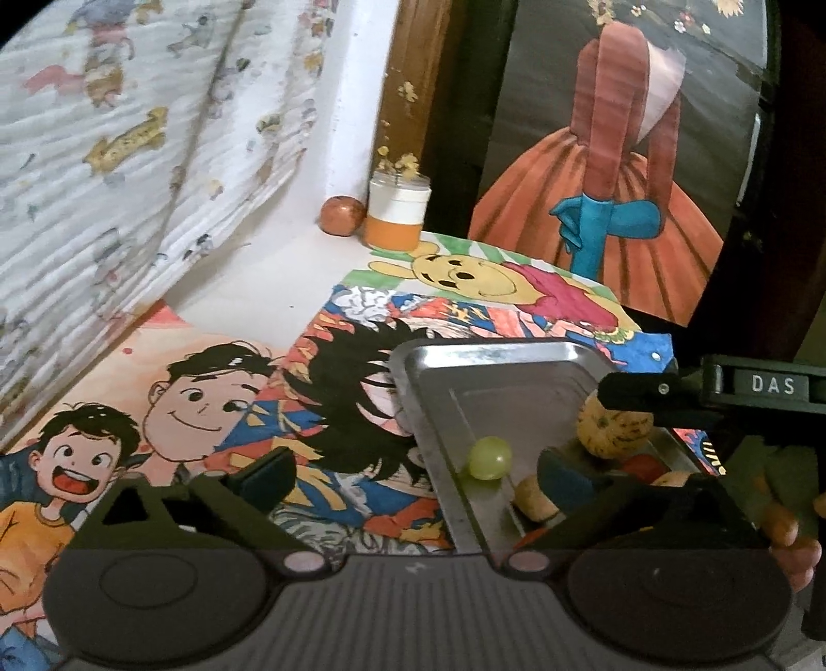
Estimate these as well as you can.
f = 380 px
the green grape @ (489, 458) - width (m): 0.025
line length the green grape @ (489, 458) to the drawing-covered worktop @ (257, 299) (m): 0.258
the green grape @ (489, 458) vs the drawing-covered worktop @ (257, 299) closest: green grape
